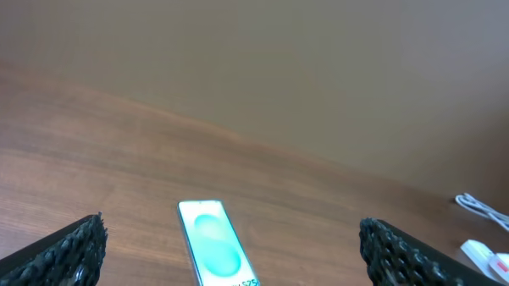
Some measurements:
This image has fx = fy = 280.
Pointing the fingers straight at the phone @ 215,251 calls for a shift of 2.7cm left and 20.4cm down.
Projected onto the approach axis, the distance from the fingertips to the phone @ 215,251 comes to 16.7cm.
